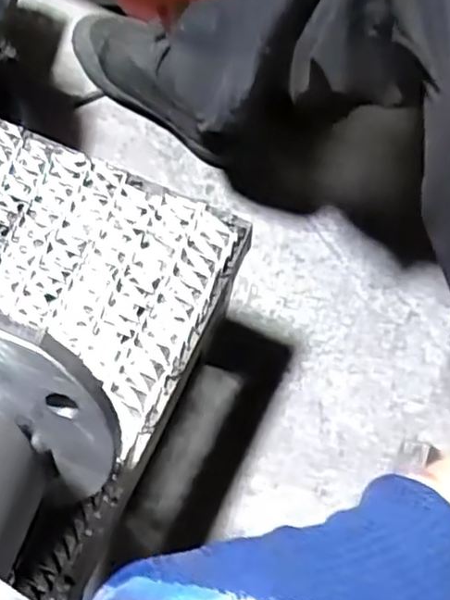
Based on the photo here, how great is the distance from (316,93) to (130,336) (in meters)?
0.22

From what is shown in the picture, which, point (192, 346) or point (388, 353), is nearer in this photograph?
point (192, 346)

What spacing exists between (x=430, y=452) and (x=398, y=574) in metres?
0.50

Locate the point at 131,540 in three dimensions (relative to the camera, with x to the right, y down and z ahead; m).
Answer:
(-0.087, 0.222, 0.643)

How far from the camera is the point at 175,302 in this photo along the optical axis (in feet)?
1.68

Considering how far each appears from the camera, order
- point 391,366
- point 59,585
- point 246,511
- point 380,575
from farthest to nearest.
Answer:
point 391,366
point 246,511
point 59,585
point 380,575

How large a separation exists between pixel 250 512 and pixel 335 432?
0.11 metres

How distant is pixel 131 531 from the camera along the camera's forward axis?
2.128ft

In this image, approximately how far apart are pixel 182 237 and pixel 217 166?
0.918ft

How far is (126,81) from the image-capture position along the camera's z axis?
75.8 cm

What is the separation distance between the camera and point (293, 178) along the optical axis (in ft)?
2.60

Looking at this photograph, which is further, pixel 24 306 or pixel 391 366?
pixel 391 366

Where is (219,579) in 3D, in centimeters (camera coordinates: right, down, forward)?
(-0.1, 7.4, 18.7)

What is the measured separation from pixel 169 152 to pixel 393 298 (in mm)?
285

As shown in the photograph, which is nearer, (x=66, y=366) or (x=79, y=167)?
(x=66, y=366)

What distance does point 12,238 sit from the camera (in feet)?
1.71

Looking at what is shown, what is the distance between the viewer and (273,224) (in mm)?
769

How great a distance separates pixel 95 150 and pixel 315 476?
410mm

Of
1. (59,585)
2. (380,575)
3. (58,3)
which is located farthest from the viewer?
(58,3)

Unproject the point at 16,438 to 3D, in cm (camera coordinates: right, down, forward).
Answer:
(-10.3, 6.8, 34.0)

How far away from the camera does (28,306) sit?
1.651 feet

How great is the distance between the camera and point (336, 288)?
746 mm

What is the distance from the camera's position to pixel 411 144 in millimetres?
752
